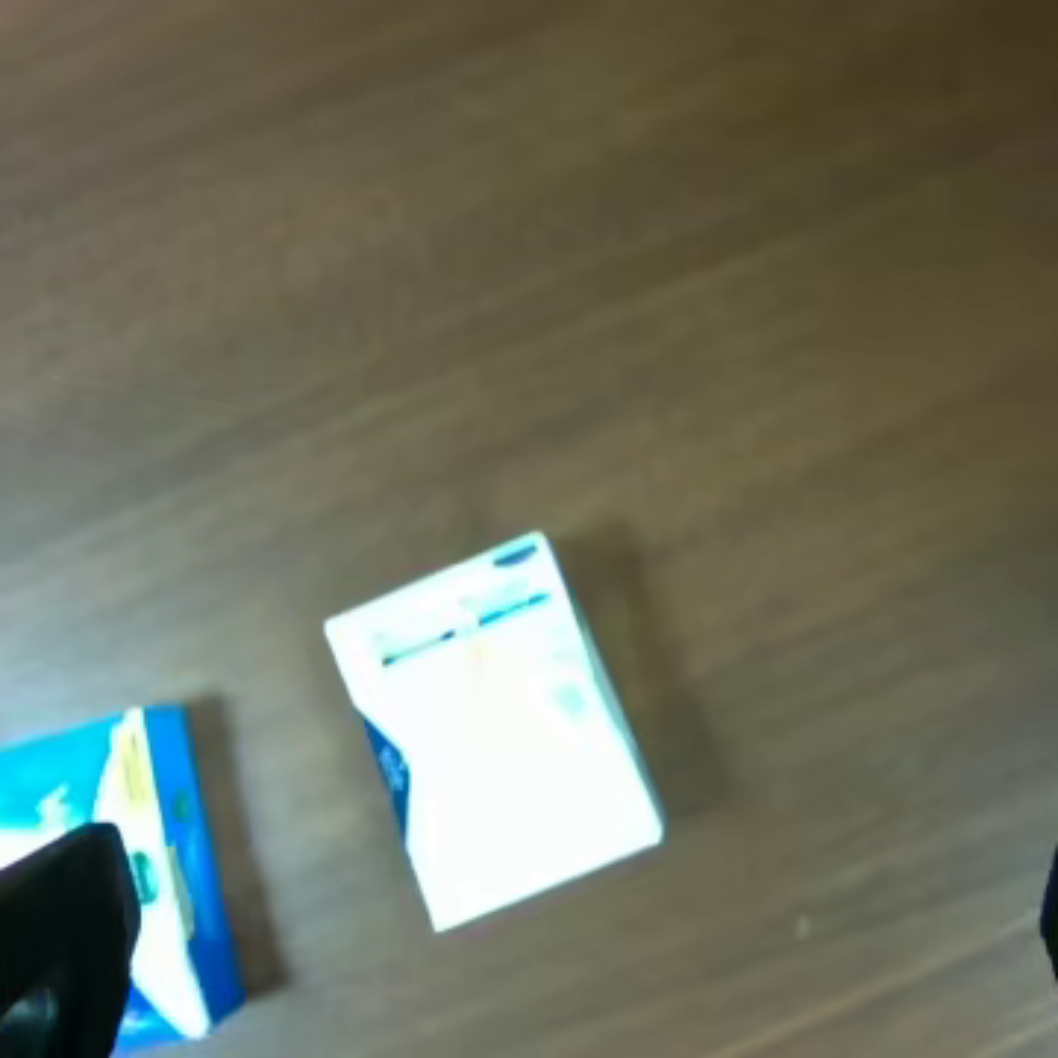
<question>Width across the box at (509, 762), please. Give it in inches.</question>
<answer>~3.2 in</answer>
